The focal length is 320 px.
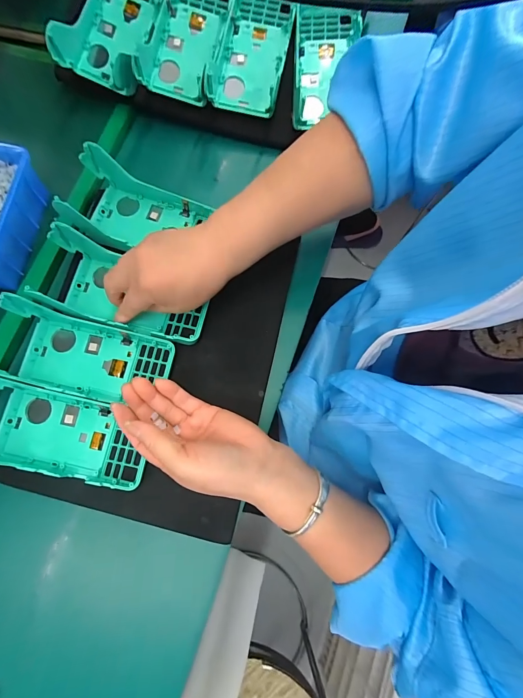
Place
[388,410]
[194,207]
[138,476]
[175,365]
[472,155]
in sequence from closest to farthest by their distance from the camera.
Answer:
[388,410] → [472,155] → [138,476] → [175,365] → [194,207]

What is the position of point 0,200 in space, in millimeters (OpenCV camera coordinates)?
(-288, -159, 339)

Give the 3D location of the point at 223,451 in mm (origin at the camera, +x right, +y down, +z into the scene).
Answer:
(-32, 81, 238)

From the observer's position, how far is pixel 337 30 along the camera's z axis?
44.4 cm

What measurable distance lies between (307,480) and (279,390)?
11.0cm

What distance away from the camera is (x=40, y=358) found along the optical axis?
0.319 meters

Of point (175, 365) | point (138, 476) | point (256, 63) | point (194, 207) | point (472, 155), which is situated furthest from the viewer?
point (256, 63)

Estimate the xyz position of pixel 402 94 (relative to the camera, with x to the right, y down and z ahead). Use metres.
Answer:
(0.094, -0.172, 0.254)

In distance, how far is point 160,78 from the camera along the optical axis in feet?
1.352

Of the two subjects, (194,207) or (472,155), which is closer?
(472,155)

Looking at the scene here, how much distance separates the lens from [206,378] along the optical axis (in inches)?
12.88

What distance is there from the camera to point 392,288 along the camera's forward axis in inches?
10.38

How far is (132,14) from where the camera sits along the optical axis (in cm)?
41.2

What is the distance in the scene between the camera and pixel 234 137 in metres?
0.435

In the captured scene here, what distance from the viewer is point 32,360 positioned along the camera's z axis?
0.317 m

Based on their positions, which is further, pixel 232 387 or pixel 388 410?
pixel 232 387

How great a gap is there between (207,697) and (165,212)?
2.374ft

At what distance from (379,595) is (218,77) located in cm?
55.7

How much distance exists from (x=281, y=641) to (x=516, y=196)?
111.6cm

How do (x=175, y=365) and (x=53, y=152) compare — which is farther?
(x=53, y=152)

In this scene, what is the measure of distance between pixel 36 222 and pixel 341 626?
1.677 feet

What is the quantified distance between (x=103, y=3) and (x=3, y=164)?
0.761 ft

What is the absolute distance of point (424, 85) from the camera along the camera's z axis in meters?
0.253
